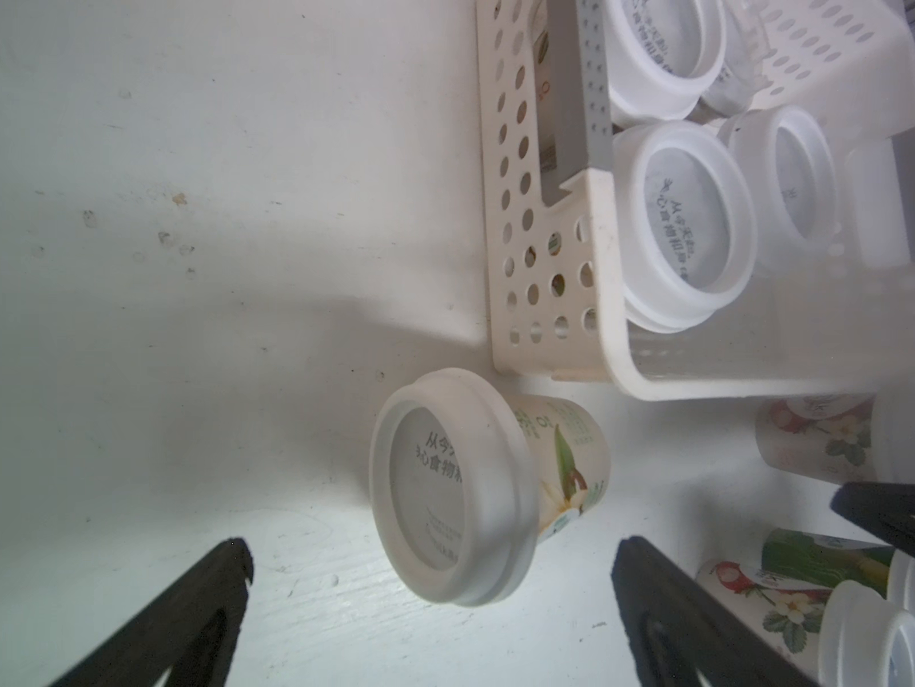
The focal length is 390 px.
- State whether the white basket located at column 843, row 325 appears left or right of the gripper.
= right
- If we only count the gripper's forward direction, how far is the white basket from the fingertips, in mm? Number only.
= 181
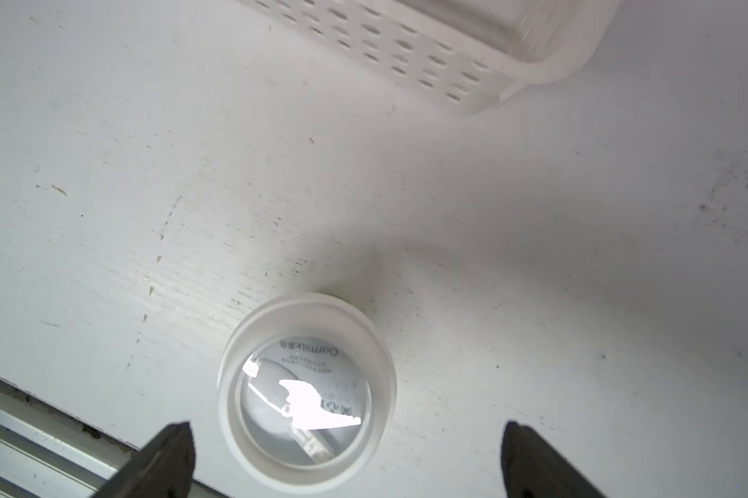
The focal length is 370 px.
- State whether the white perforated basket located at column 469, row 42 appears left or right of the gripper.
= right
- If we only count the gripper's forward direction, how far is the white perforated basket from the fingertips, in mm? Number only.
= 73
